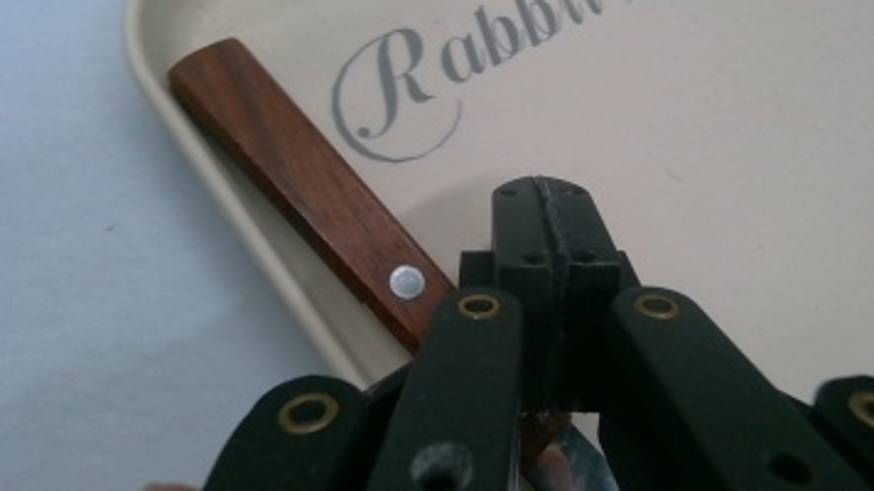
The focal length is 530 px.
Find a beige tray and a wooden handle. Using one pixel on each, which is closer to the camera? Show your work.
Beige tray: at (757, 96), depth: about 14.8 cm
Wooden handle: at (227, 89), depth: about 10.1 cm
Depths: 10.1 < 14.8
Closer to the camera: wooden handle
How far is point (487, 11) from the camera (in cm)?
13.8
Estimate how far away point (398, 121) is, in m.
0.12
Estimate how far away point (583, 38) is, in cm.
14.2
